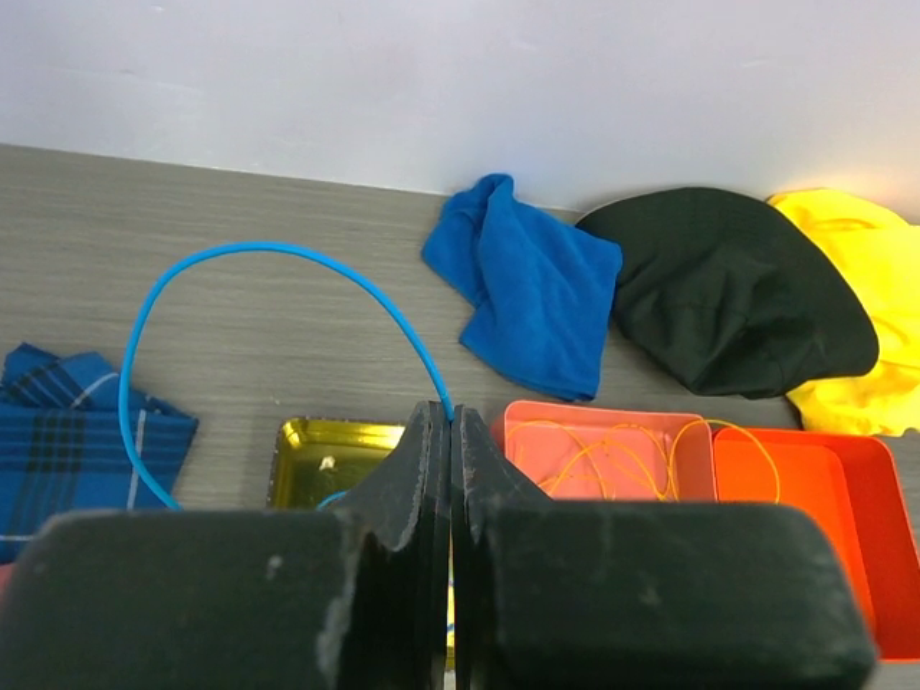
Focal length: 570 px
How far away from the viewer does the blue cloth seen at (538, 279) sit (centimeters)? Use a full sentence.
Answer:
The estimated depth of the blue cloth seen at (538, 279) from the camera is 50.8 cm.
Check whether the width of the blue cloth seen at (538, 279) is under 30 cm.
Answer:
Yes.
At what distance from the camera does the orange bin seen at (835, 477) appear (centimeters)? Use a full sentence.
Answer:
The camera sees the orange bin seen at (835, 477) at a depth of 55.0 cm.
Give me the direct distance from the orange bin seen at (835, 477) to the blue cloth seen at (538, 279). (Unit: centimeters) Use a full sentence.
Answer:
Measured point to point, the orange bin seen at (835, 477) and the blue cloth seen at (538, 279) are 35.7 cm apart.
